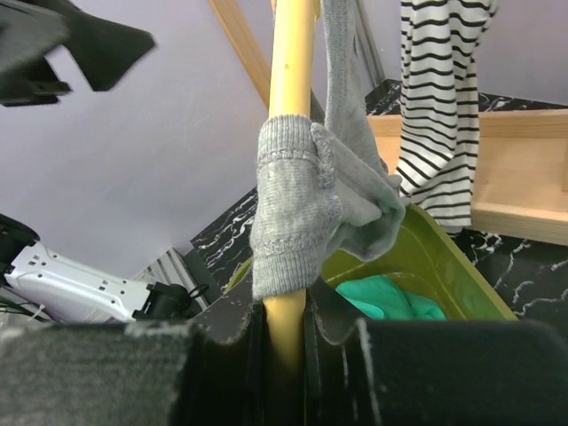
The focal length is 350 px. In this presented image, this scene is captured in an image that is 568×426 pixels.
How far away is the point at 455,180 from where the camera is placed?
0.528 metres

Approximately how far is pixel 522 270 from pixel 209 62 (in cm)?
69.4

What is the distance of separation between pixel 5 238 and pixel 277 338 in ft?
1.864

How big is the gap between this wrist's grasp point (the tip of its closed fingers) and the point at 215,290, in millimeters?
586

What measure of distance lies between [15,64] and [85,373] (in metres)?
0.252

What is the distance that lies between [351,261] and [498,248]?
0.221m

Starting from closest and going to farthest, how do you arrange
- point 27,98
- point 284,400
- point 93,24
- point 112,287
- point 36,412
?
point 36,412 < point 284,400 < point 27,98 < point 93,24 < point 112,287

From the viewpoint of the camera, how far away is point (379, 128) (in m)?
0.790

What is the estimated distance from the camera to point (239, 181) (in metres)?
0.895

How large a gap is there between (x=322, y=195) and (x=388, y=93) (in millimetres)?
933

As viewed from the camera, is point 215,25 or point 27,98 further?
point 215,25

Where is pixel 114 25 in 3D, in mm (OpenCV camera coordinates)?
(-140, -155, 278)

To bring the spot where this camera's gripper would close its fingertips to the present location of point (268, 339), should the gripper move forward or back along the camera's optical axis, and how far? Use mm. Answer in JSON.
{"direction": "back", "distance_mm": 58}

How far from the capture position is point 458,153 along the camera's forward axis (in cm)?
52.1

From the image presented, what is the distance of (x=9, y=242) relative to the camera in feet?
1.619

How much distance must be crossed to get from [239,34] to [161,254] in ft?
1.773

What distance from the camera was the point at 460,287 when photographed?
0.378m

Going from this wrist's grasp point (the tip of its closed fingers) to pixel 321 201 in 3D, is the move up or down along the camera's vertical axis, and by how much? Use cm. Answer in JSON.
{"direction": "up", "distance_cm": 2.3}

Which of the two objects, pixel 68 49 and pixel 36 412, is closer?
pixel 36 412

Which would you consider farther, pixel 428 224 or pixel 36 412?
pixel 428 224

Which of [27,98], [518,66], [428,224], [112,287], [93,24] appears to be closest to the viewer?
[27,98]

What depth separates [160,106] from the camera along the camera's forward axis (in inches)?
28.77

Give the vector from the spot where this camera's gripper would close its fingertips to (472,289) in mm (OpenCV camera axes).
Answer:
(184, 53, 191)

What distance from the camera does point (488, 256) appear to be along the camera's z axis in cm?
51.0

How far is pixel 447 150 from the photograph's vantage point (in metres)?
0.480

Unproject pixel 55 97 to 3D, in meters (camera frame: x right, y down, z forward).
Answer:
(-0.192, -0.099, 0.285)

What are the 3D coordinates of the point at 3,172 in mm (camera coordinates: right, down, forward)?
(-525, -82, 636)
